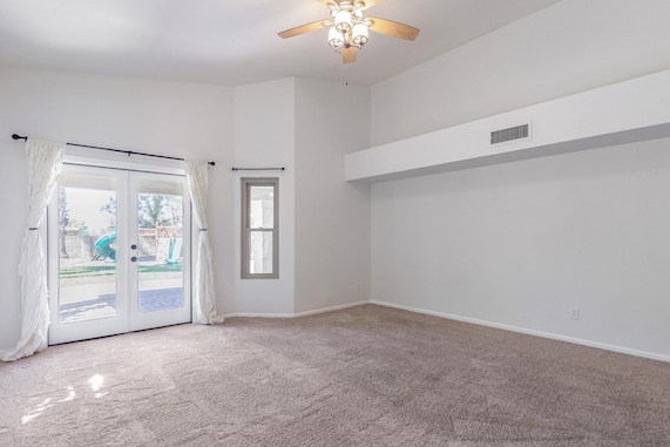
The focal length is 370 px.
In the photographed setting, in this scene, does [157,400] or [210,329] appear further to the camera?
[210,329]

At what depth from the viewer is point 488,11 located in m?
4.13

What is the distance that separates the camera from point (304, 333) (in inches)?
179

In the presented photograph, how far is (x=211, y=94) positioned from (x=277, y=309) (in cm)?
328

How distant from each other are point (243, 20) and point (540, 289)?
447 centimetres

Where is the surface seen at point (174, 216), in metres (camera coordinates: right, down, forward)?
(-2.22, -0.10, 5.11)

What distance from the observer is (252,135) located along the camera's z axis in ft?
18.3

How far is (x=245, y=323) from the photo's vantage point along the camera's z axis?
16.7 ft

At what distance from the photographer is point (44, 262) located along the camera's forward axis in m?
4.07

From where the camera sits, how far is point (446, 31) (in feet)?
14.8

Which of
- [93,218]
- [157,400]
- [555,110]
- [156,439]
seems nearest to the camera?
[156,439]

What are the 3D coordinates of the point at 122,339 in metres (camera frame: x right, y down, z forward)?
(-2.54, 1.39, 4.40)

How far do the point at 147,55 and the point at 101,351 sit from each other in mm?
3351

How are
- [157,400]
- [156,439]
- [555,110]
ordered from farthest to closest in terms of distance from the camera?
[555,110] > [157,400] > [156,439]

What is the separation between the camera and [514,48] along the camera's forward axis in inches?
179

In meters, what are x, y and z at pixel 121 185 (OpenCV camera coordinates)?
(-2.69, -0.47, 4.68)

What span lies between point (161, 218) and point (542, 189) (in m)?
4.87

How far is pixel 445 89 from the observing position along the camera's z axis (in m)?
5.31

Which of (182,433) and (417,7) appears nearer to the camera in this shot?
(182,433)

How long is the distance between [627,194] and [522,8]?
2.33 meters

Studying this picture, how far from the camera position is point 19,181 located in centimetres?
406

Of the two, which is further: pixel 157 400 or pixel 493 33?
pixel 493 33

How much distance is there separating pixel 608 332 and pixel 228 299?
4754 mm
